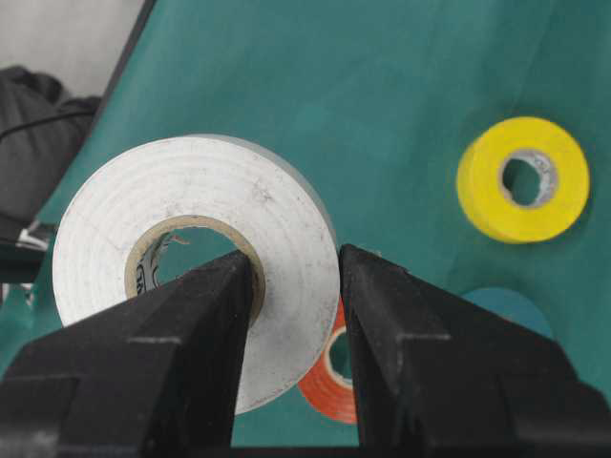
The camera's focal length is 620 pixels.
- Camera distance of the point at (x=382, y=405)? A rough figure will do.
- 0.12 meters
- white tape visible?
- Yes
